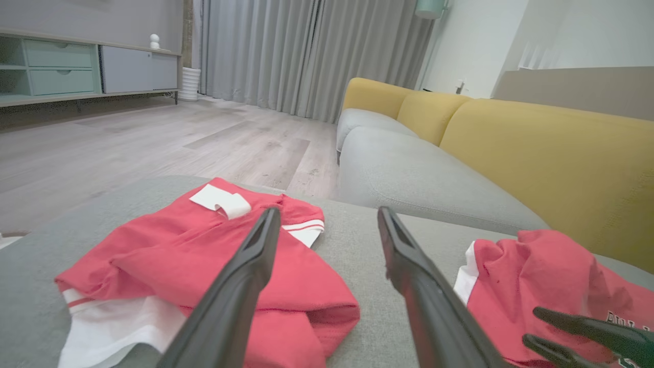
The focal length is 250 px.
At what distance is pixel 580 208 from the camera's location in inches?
26.03

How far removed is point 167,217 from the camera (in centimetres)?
21.8

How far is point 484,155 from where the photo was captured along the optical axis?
1.140 metres

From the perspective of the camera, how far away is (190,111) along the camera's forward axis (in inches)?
94.03

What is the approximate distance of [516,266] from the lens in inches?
10.68

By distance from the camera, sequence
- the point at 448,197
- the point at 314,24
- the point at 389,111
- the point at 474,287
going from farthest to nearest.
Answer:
1. the point at 314,24
2. the point at 389,111
3. the point at 448,197
4. the point at 474,287

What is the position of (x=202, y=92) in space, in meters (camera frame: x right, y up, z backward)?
(-1.749, 1.448, -3.470)

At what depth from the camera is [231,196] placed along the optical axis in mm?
237

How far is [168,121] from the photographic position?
6.491ft

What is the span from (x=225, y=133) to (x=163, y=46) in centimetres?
151.7

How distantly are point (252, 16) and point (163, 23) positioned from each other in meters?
1.097

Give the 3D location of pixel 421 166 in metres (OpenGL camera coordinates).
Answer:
(0.318, 0.099, -0.839)

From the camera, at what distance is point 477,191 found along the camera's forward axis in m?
0.743

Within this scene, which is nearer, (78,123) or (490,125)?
(490,125)

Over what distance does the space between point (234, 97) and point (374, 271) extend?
378.9 cm

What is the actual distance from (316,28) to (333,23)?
0.779ft

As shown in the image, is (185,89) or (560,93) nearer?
(560,93)

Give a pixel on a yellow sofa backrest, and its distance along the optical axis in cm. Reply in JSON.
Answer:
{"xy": [552, 153], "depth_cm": 79.1}
